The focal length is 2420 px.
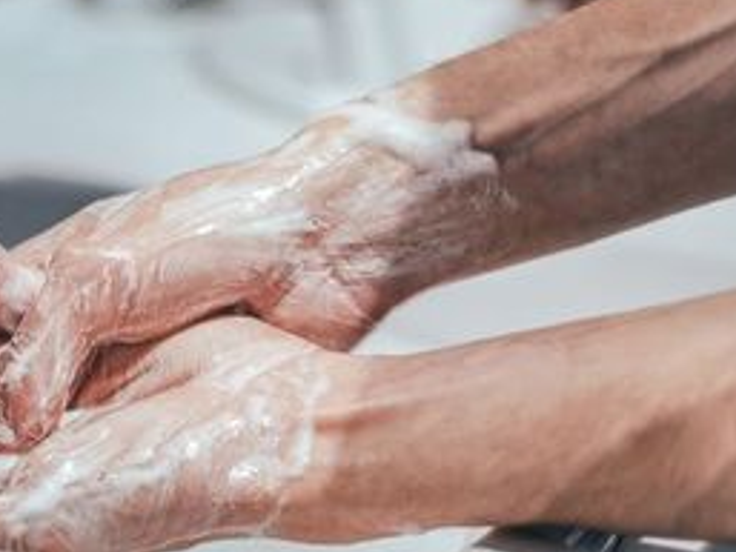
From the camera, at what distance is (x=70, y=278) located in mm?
875

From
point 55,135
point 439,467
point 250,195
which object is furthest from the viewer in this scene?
point 55,135

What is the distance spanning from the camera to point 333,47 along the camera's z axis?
1.62 metres

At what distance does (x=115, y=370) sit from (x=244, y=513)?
13cm

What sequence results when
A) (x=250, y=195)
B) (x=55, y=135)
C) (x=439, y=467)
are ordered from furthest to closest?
(x=55, y=135)
(x=250, y=195)
(x=439, y=467)

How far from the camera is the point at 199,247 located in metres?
0.89

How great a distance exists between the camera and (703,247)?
1.21 m

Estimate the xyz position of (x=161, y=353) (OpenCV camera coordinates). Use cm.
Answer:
(-7, 3, 88)

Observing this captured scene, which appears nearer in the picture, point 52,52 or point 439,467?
point 439,467

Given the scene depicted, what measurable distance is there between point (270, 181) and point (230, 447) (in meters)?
0.15

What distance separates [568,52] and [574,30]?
11 mm

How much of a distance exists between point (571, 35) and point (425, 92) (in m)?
0.06

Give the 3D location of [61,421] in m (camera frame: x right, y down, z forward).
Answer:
(-0.11, 0.05, 0.85)

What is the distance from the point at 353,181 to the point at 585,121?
9 centimetres

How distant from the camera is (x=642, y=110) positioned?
36.3 inches

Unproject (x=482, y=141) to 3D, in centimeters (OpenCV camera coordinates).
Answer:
(4, -5, 92)

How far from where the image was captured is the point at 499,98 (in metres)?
0.92

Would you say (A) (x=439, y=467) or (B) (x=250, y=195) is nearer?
(A) (x=439, y=467)

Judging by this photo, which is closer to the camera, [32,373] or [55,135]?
[32,373]

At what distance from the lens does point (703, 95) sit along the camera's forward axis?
0.92 metres

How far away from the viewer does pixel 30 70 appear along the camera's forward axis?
1.42 meters

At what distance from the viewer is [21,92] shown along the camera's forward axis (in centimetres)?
138

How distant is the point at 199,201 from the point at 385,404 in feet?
0.52
